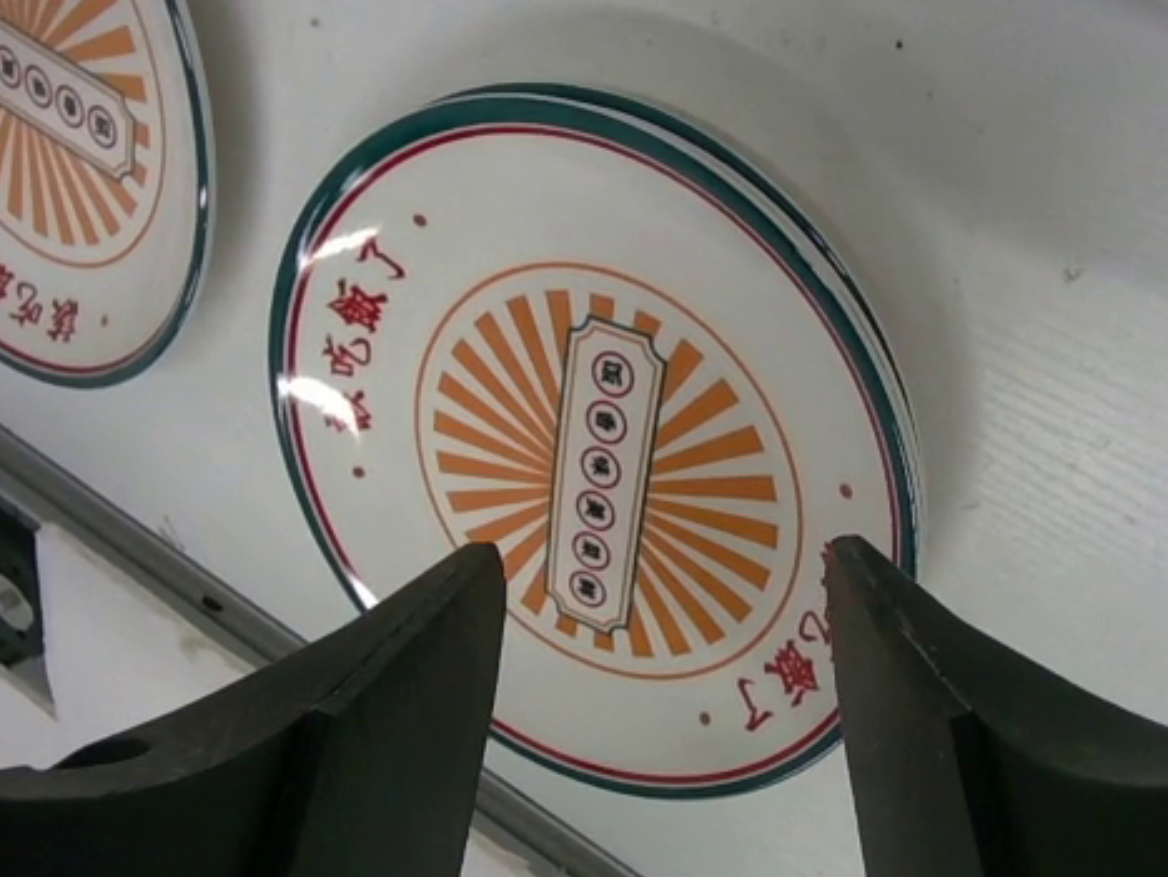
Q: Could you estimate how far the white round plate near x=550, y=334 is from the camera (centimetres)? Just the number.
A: 23.9
